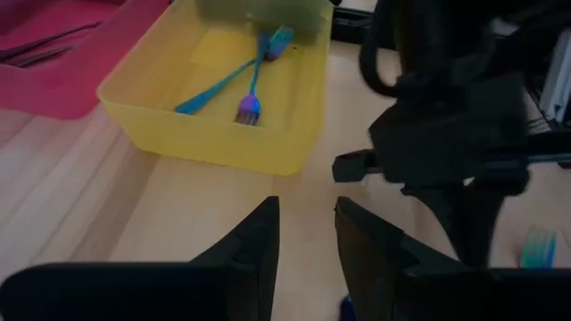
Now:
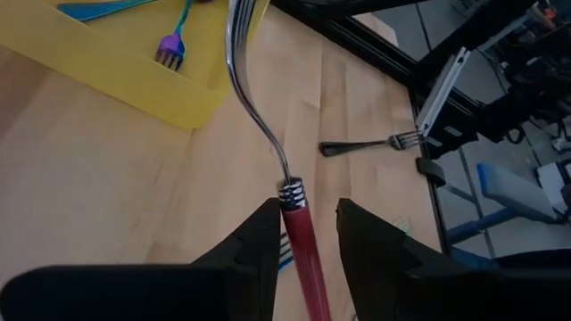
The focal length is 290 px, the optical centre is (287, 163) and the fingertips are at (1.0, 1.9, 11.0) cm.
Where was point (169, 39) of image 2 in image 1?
[245, 100]
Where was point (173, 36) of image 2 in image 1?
[248, 96]
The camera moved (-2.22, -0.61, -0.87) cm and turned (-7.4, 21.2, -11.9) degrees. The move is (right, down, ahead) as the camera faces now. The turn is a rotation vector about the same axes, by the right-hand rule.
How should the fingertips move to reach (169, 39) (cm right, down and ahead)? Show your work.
Match in image 1: (245, 100)
Lens distortion: small
Without the rotation = (245, 100) rotated by (7.4, -21.2, 11.9) degrees = (141, 27)
Shift in x = 141 - 169 = -28 px
Pixels from centre = 141 - 287 = -146 px
Depth = (focal length * move right - pixels from centre * move ahead) / shift = (290 * (-2.22) - (-146) * (-0.87)) / (-28) = (-643.8 - 127.02) / (-28) = -770.82 / (-28) = 27.5 cm
Right of the camera ~ -11.4 cm
Down from the camera ~ -11.8 cm
Offset = (right, down, depth) - fingertips = (-11.4, -11.8, 27.5) - (1.0, 1.9, 11.0) = (-12.4, -13.7, 16.5) cm
Between the fingers? no
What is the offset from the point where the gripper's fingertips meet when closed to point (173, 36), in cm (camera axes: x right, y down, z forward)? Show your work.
Match in image 1: (248, 96)
Lens distortion: small
Without the rotation = (248, 96) rotated by (7.4, -21.2, 11.9) degrees = (146, 24)
Shift in x = 146 - 173 = -27 px
Pixels from centre = 146 - 287 = -141 px
Depth = (focal length * move right - pixels from centre * move ahead) / shift = (290 * (-2.22) - (-141) * (-0.87)) / (-27) = (-643.8 - 122.67) / (-27) = -766.47 / (-27) = 28.4 cm
Right of the camera ~ -11.3 cm
Down from the camera ~ -12.6 cm
Offset = (right, down, depth) - fingertips = (-11.3, -12.6, 28.4) - (1.0, 1.9, 11.0) = (-12.3, -14.5, 17.4) cm
Between the fingers? no
